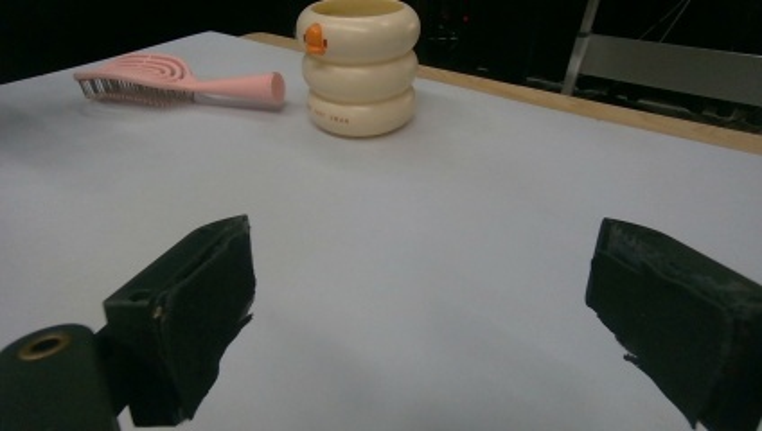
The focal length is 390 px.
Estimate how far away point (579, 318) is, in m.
0.20
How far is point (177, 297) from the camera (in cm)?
6.1
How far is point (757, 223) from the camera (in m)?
0.25
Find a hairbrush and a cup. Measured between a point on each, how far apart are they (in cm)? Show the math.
Hairbrush: at (180, 85), depth ≈ 38.7 cm
Cup: at (360, 67), depth ≈ 30.6 cm
Offset across the image ≈ 18.4 cm
Depth offset = 38.7 - 30.6 = 8.1 cm
Total distance = √(offset across the image² + depth offset²) = √(18.4² + 8.1²) = 20.1 cm
